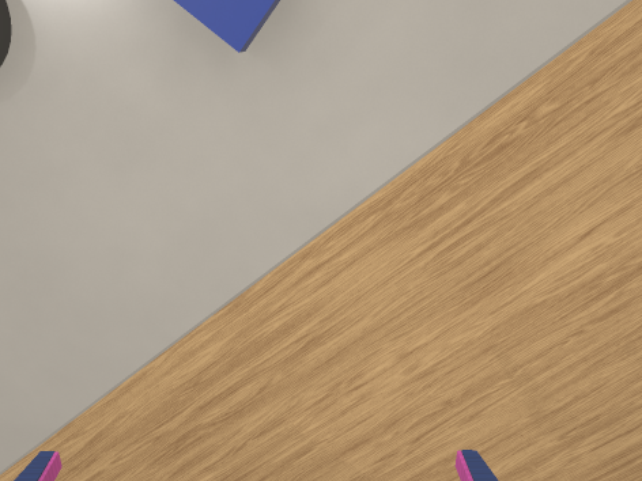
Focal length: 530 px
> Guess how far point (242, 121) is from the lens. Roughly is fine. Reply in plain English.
Looking through the camera, point (242, 121) is about 0.21 metres away.
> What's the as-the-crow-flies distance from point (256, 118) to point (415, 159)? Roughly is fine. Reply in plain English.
From point (256, 118) to point (415, 159) it is 0.07 metres.
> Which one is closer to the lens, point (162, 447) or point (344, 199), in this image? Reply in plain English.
The nearer to the camera, of point (162, 447) and point (344, 199), is point (344, 199).
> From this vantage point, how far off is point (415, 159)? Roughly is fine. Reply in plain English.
The camera sees point (415, 159) at a depth of 0.22 metres.
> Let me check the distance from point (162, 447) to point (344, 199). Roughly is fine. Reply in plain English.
The estimated distance from point (344, 199) to point (162, 447) is 0.98 metres.
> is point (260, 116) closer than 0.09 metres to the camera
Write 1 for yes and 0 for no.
0
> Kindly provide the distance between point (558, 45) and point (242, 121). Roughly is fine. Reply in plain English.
Point (242, 121) lies at a distance from point (558, 45) of about 0.12 metres.
